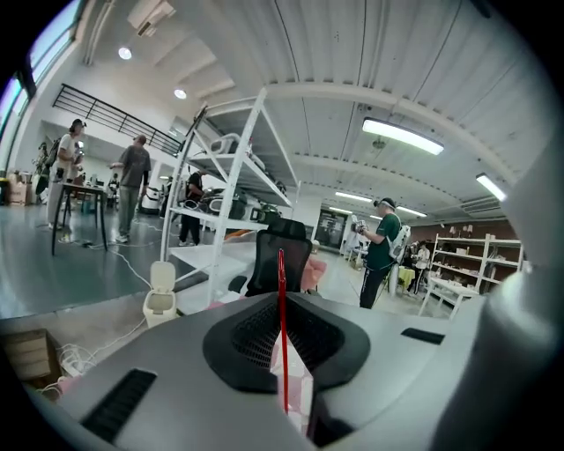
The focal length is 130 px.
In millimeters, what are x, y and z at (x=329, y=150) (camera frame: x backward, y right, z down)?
(-2561, 1027, -1649)

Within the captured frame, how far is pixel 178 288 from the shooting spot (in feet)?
3.711

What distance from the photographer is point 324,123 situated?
185.1cm

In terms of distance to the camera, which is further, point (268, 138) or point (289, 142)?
point (289, 142)

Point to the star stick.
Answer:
(280, 265)

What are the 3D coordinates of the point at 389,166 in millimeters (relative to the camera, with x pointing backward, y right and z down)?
(-2350, 2394, -1327)

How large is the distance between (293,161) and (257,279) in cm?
297.3

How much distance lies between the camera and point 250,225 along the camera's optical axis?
107.2 cm

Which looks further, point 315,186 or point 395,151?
point 315,186

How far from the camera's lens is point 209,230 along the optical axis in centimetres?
435.6

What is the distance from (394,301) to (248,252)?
328.7cm

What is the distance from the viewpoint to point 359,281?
10.472 feet

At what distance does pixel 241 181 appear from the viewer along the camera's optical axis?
1.324m

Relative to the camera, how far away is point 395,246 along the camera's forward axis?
1205mm

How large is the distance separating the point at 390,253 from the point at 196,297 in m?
2.141

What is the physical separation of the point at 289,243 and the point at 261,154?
3.693 ft

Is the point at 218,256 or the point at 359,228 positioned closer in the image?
the point at 218,256

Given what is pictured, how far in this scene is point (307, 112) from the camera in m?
1.702
